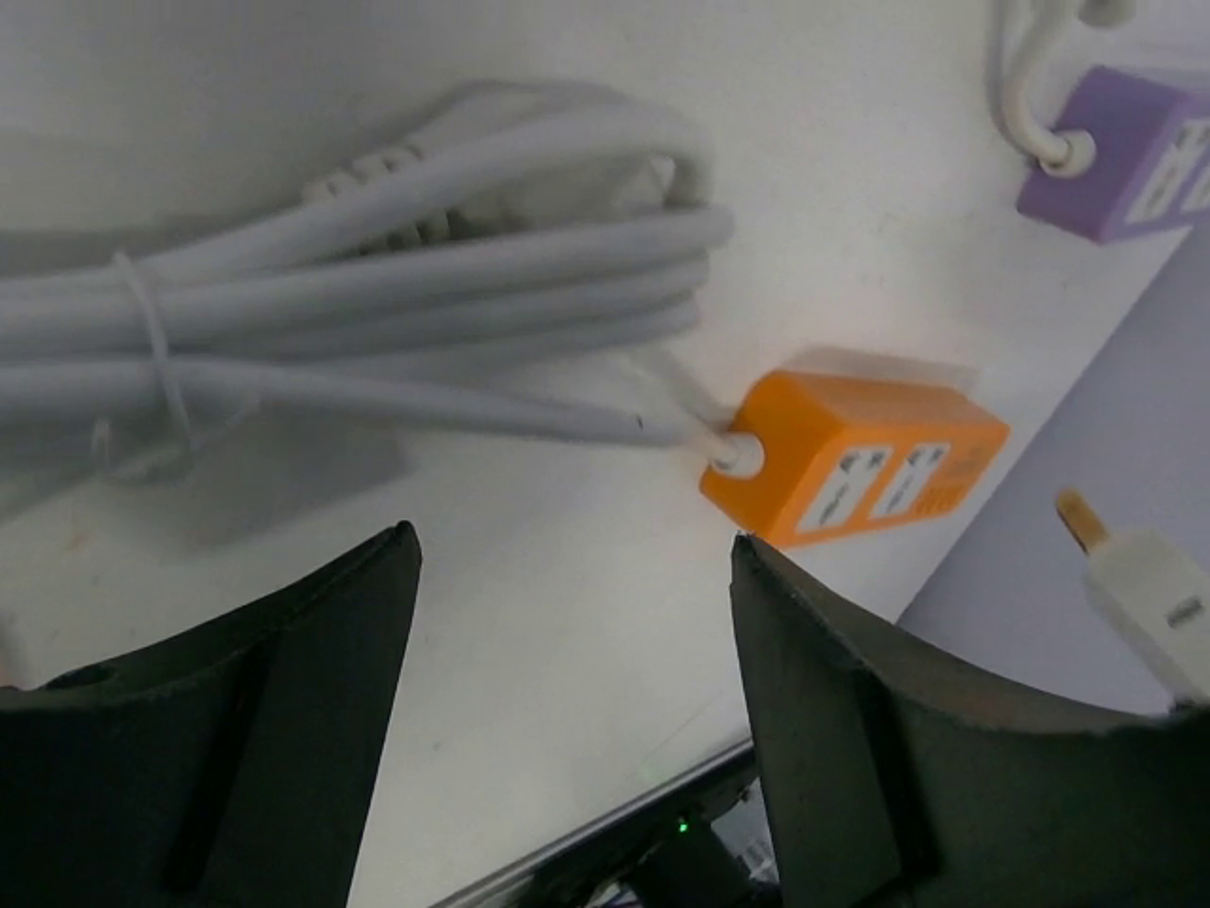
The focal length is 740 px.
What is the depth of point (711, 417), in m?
0.23
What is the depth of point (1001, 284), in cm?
29.5
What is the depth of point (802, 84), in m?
0.17
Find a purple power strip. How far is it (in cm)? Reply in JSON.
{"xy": [1144, 184], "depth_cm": 23.9}
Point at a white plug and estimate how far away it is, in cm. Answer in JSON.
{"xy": [1144, 585], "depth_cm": 15.6}
